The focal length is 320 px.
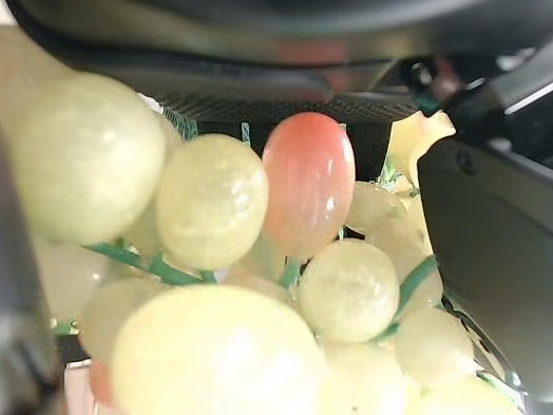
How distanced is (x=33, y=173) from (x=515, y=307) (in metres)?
0.087

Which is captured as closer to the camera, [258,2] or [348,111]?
[258,2]

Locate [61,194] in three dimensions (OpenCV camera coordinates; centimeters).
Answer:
(-3.4, -0.2, 5.2)

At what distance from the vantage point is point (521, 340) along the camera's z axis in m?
0.062

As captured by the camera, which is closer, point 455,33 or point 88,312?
point 455,33

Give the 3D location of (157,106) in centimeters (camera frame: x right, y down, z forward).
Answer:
(-2.6, -2.2, 7.3)

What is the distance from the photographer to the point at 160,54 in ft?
0.183

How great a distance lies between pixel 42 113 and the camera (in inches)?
2.01

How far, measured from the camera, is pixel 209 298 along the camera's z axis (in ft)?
0.207

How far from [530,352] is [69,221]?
3.52 inches

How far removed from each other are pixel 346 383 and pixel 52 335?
0.198 feet

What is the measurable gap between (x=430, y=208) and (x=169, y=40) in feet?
0.200

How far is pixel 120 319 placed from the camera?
0.222 feet

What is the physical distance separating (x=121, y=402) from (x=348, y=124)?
81mm

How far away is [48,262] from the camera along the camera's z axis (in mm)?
67

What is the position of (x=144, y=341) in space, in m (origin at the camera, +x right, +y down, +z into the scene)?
(-0.025, 0.025, 0.061)

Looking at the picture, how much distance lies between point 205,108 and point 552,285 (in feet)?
0.253

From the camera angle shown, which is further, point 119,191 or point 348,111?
point 348,111

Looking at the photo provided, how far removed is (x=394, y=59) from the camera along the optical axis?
0.175ft

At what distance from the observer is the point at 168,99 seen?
0.069 m

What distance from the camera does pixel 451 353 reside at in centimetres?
7.4
